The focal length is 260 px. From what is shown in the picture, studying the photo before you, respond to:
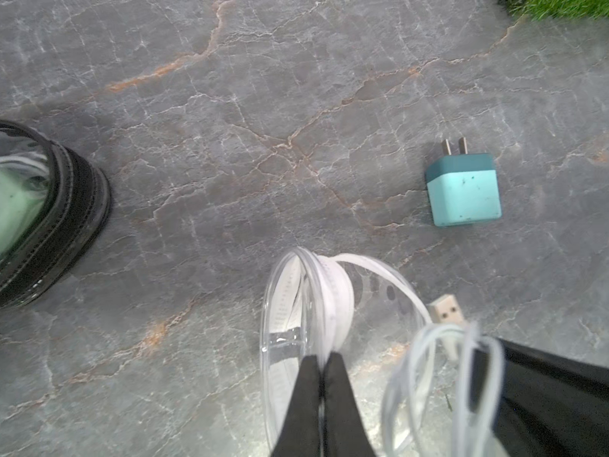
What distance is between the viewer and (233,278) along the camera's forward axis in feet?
0.590

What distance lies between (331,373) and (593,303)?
25.0cm

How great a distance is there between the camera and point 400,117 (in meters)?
0.207

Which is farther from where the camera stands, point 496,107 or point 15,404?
point 496,107

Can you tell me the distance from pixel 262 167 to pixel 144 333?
0.426 feet

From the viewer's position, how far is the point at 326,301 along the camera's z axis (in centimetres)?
11.6

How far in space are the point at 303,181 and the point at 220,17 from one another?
14.4 centimetres

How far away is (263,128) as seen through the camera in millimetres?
197

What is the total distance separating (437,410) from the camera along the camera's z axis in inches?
6.94

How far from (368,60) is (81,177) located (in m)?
0.221

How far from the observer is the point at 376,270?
0.609 feet

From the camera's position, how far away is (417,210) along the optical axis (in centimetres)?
19.6

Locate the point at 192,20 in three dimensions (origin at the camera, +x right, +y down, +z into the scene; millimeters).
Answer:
(-89, -155, 206)

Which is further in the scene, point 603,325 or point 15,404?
point 603,325

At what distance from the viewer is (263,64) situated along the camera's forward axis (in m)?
0.205

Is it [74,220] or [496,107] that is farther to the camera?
[496,107]

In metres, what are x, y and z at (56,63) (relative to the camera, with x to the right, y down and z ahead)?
(-0.180, -0.113, 0.194)
